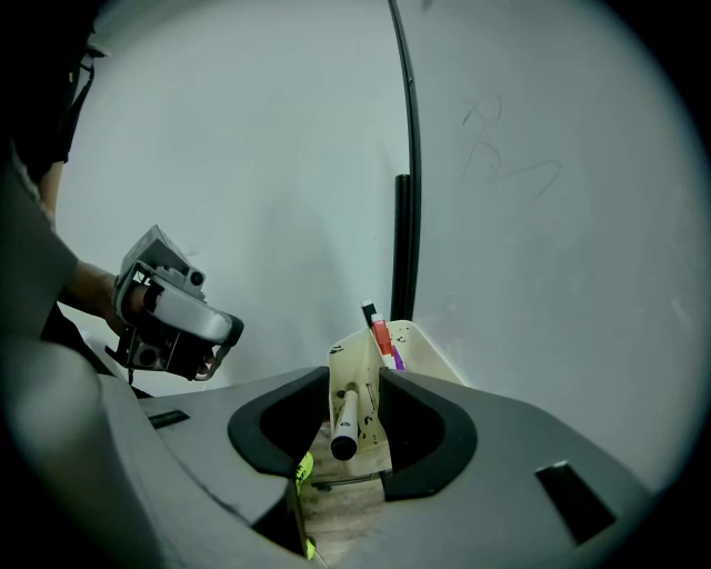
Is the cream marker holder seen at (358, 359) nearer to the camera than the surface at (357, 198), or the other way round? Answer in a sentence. The nearer to the camera, of the surface at (357, 198) and the cream marker holder seen at (358, 359), is the cream marker holder seen at (358, 359).
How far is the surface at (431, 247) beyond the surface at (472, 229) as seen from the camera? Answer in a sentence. The range offset of the surface at (431, 247) beyond the surface at (472, 229) is 5.1 cm.
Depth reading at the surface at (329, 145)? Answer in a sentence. The distance from the camera to the surface at (329, 145) is 48.2 cm.
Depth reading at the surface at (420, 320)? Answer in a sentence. The camera's distance to the surface at (420, 320) comes out to 17.6 cm.
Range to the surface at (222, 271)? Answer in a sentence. The range from the camera to the surface at (222, 271) is 53.2 cm.
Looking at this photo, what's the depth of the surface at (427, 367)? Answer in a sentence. The camera depth at the surface at (427, 367) is 15.2 cm.
